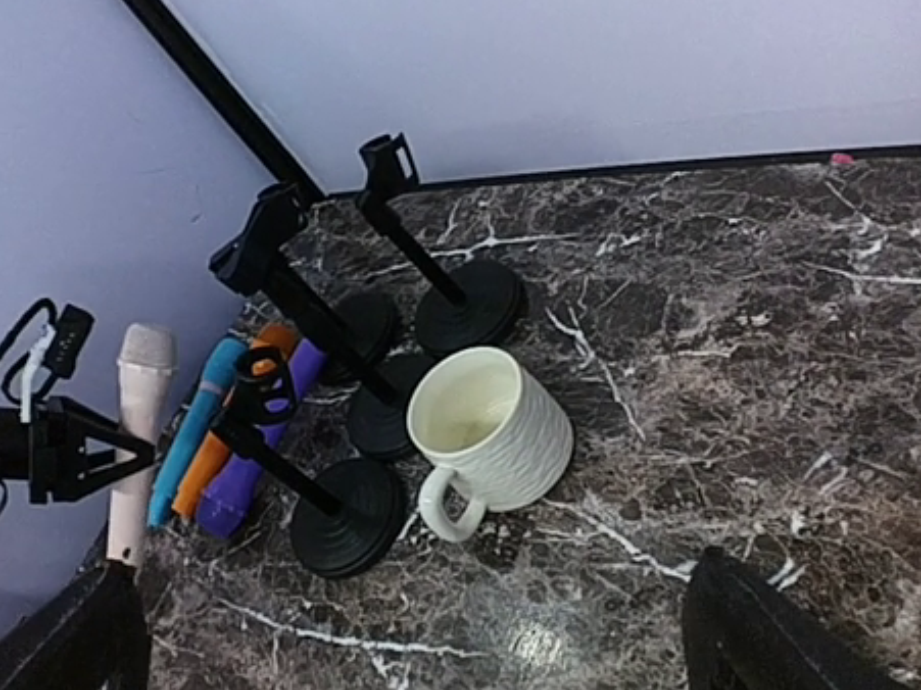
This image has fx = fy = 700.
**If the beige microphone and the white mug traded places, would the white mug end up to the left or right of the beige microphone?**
Left

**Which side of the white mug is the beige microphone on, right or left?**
Left

